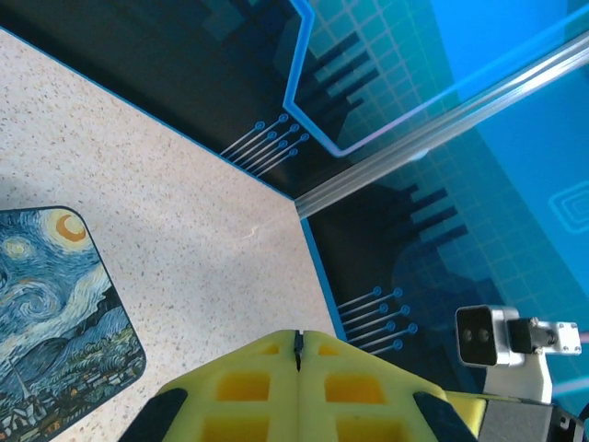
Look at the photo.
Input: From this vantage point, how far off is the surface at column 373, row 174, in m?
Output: 0.797 m
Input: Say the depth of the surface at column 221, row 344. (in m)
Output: 0.421 m
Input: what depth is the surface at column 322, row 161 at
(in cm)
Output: 76.8 cm
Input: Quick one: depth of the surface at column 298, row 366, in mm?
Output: 71 mm
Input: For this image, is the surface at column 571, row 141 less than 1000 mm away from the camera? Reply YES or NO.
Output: YES
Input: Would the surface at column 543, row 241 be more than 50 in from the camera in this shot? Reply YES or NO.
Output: NO
